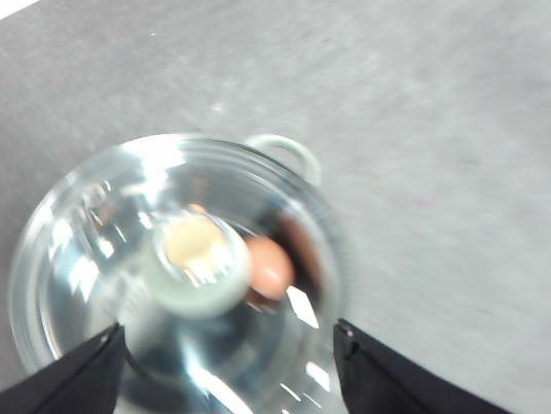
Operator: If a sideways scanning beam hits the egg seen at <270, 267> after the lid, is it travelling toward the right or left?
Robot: right
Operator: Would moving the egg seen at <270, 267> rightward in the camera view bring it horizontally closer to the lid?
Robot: no
